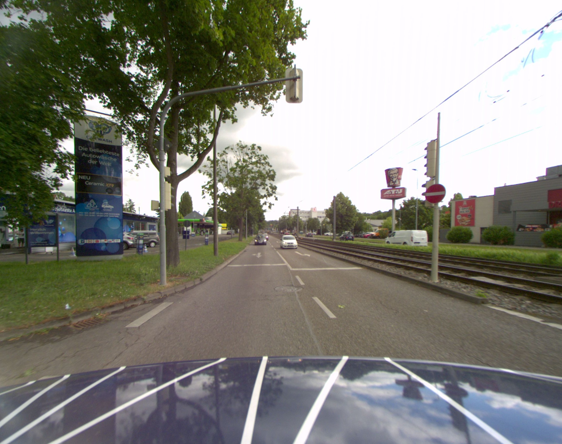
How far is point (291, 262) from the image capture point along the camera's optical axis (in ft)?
41.9

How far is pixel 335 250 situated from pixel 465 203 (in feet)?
102

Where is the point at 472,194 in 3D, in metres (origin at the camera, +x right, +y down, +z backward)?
(29.80, -4.18, -39.81)

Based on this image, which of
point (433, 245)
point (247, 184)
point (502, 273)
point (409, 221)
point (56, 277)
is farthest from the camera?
point (409, 221)

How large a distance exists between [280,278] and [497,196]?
3971cm

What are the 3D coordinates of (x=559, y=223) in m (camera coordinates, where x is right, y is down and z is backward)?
(25.35, 0.25, -23.57)

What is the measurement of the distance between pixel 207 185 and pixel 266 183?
40.5ft

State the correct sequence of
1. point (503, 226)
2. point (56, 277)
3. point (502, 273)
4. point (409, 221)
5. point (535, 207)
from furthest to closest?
point (409, 221), point (503, 226), point (535, 207), point (502, 273), point (56, 277)

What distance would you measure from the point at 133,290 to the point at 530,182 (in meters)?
43.0

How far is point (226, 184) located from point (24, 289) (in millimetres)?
28931

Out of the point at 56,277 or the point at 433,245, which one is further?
the point at 433,245

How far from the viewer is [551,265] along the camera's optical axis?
1054 centimetres

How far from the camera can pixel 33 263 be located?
11.0 meters

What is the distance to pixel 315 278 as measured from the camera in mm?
8212

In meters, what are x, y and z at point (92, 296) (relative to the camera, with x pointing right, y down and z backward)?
(-4.74, 1.86, -5.52)

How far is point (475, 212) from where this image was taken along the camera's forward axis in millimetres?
37403

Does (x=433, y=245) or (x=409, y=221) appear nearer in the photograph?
(x=433, y=245)

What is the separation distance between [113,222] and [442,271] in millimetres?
15839

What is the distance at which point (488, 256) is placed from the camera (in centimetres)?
1358

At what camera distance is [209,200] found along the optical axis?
1605 inches

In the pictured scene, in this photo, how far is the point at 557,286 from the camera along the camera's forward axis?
662cm

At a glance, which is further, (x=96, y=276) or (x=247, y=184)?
(x=247, y=184)

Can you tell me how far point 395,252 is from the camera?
17.5m
